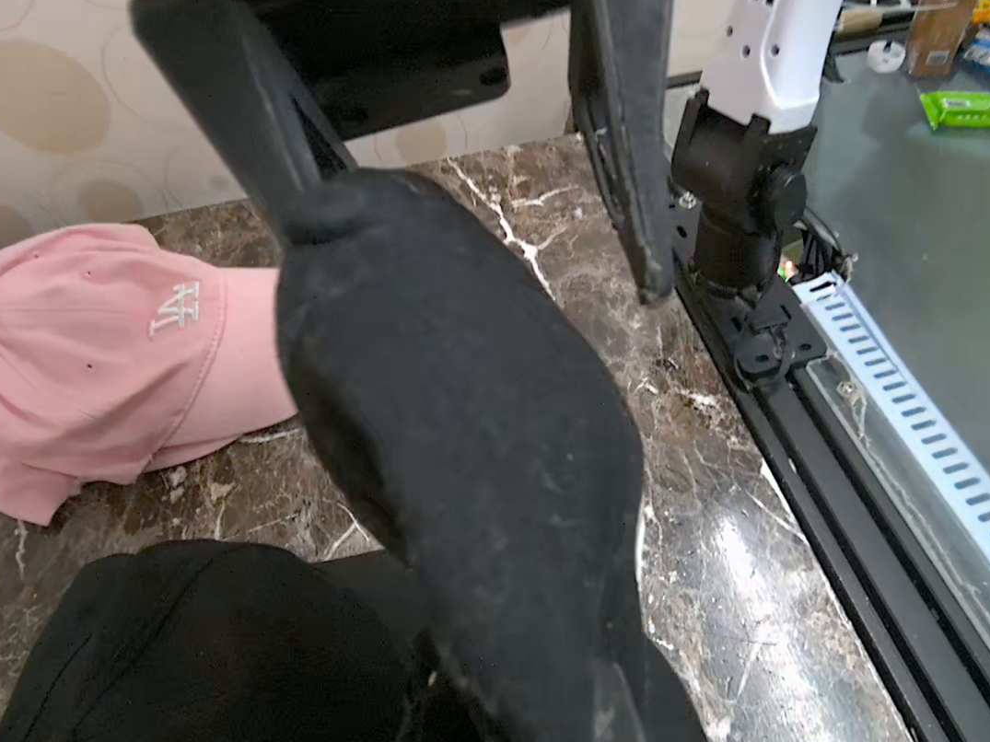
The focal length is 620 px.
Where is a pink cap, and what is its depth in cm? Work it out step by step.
Location: (103, 346)
Endpoints: (53, 232), (156, 469)
Size in pixels = √((156 − 53)² + (469 − 232)²) = 258 px
Physical size ≈ 17.9 cm
Depth = focal length × physical size / size in pixels = 620 × 17.9 / 258 = 43.0 cm
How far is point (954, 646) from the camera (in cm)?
34.6
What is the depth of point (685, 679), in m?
0.339
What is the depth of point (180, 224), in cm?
60.4
